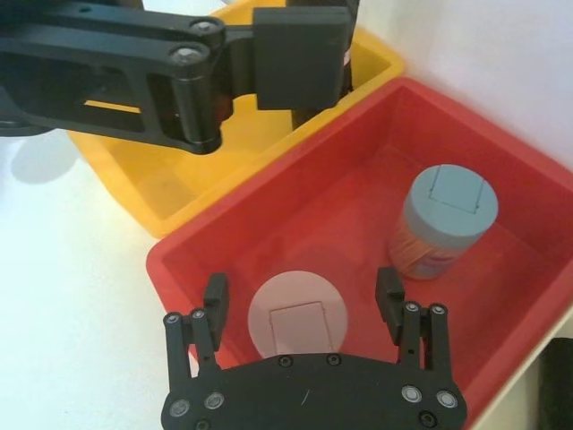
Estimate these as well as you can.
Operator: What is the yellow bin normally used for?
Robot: Holding or storing things
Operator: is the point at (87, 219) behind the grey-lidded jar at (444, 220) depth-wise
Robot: yes
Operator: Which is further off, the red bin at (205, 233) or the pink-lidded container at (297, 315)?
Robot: The red bin lies farther out.
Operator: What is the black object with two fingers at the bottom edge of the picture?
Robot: A robot gripper
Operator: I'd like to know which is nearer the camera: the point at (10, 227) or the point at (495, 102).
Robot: Looks like the point at (495, 102).
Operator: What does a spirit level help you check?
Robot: Whether a surface is level
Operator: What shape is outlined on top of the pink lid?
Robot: Square
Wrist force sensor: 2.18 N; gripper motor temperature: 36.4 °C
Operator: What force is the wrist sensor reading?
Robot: The wrist force sensor reads 2.18 N.
